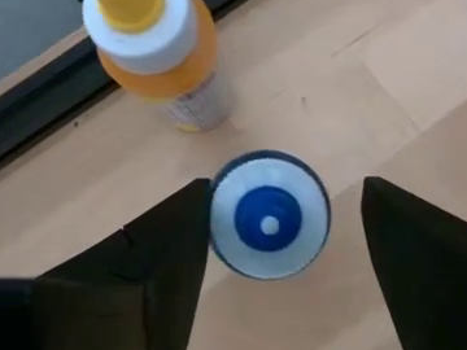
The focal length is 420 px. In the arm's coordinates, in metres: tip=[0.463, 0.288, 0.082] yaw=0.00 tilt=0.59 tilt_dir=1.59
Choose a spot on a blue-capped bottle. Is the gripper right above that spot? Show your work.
Blue-capped bottle: at (269, 215)
Spot straight below the gripper: (290, 200)
Gap right in the image: about -0.006 m
Gap up in the image: about -0.004 m
Image right, in the arm's axes = (cos(yaw), sin(yaw)) = (cos(0.00), sin(0.00)) = (1.000, 0.000)
Image up, in the arm's axes = (-sin(yaw), cos(yaw)) = (0.000, 1.000)
Move = gap right * image right + gap up * image up = -0.006 * (1.000, 0.000) + (-0.004) * (0.000, 1.000) = (-0.006, -0.004) m
New position = tip + move = (0.463, 0.288) + (-0.006, -0.004) = (0.457, 0.284) m
Distance to move = sqrt((-0.006)^2 + (-0.004)^2) = 0.007 m
Lined up (within 0.02 m)? 0.007 < 0.02, so yes
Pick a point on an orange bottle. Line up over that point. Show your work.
Orange bottle: at (152, 30)
Spot straight below the gripper: (290, 200)
Gap right in the image: about -0.033 m
Gap up in the image: about 0.039 m
Image right, in the arm's axes = (cos(yaw), sin(yaw)) = (cos(0.00), sin(0.00)) = (1.000, 0.000)
Image up, in the arm's axes = (-sin(yaw), cos(yaw)) = (0.000, 1.000)
Move = gap right * image right + gap up * image up = -0.033 * (1.000, 0.000) + 0.039 * (0.000, 1.000) = (-0.033, 0.039) m
New position = tip + move = (0.463, 0.288) + (-0.033, 0.039) = (0.430, 0.327) m
Distance to move = sqrt((-0.033)^2 + 0.039^2) = 0.051 m
Lined up to begin with (within 0.02 m)? 0.051 >= 0.02, so no
